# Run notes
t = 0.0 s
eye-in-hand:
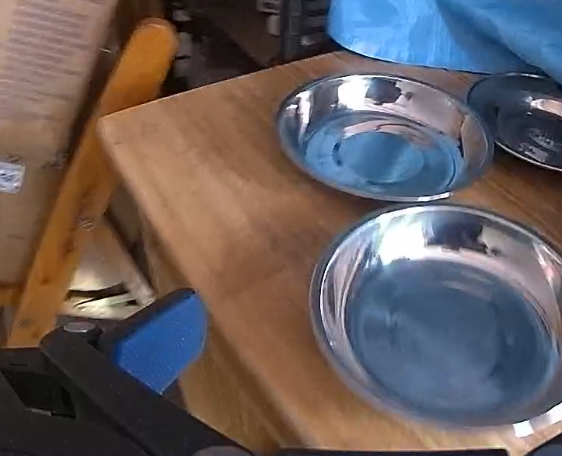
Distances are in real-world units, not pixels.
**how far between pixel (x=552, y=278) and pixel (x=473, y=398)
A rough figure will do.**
roughly 96 mm

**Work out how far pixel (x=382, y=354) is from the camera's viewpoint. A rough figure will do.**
roughly 309 mm

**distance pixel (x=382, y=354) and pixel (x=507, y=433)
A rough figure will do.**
roughly 80 mm

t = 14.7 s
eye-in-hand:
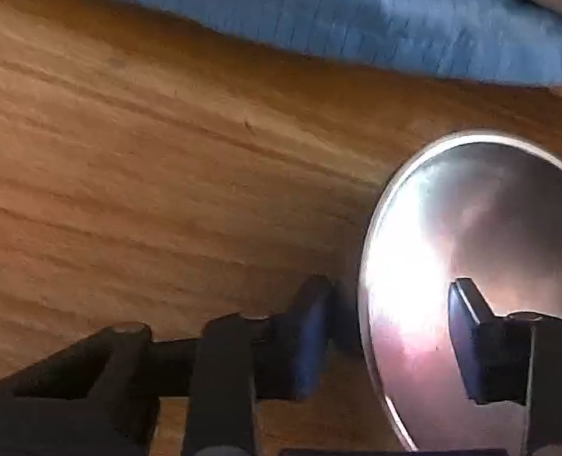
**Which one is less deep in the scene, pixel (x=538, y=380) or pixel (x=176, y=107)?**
pixel (x=538, y=380)

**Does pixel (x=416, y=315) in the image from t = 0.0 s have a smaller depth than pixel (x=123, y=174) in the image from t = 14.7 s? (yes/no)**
no

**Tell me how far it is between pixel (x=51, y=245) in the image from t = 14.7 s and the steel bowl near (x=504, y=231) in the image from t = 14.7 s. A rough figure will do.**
roughly 145 mm

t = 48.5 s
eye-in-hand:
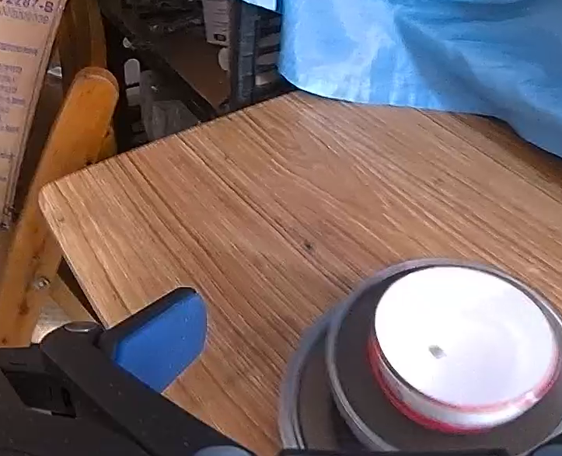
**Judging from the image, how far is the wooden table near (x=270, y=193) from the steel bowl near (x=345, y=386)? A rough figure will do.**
roughly 206 mm

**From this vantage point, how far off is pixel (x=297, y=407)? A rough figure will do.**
roughly 276 mm

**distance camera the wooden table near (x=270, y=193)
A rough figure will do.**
roughly 433 mm

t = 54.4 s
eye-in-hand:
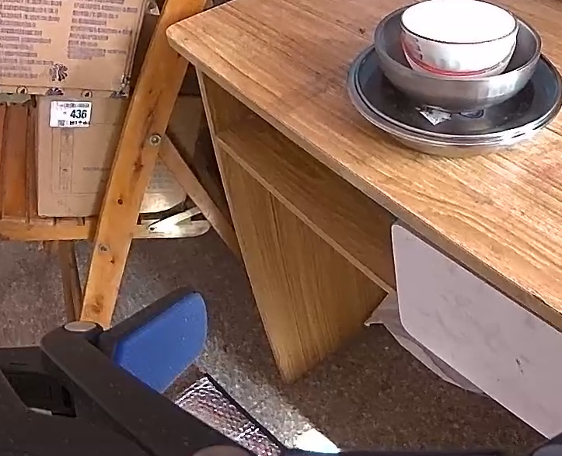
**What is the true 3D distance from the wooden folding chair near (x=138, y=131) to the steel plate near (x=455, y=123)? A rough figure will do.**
roughly 509 mm

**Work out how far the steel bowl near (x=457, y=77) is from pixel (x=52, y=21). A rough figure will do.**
roughly 513 mm

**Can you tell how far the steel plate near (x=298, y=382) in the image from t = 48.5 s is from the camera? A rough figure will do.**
roughly 285 mm

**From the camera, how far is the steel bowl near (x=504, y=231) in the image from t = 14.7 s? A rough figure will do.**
roughly 186 mm

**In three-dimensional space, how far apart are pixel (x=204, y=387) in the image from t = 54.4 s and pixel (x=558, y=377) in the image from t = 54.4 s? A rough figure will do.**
roughly 840 mm

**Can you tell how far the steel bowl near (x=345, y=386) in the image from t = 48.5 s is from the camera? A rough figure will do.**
roughly 253 mm

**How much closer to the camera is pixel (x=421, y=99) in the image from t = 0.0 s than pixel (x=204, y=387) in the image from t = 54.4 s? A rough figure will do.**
607 mm

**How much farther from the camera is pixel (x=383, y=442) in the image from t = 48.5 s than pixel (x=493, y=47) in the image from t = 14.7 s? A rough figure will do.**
60 mm

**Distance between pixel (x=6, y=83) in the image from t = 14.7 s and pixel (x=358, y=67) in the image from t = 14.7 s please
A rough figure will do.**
roughly 141 mm

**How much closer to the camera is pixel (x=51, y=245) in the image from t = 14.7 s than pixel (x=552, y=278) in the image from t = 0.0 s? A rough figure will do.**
163 mm

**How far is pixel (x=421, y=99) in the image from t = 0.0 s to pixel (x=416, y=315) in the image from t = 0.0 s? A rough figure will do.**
roughly 224 mm

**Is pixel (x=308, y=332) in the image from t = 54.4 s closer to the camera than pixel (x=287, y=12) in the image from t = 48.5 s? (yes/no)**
no

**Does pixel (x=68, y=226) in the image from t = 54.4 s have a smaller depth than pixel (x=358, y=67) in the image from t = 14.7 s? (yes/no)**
no

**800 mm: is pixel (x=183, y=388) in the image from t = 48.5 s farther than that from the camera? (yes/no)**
no

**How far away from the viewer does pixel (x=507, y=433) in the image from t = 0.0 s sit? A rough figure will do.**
roughly 278 mm

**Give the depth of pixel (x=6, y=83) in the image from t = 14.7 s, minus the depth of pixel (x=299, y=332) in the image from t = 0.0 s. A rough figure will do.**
-161 mm

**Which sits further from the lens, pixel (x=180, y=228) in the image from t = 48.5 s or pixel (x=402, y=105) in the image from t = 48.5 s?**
pixel (x=402, y=105) in the image from t = 48.5 s

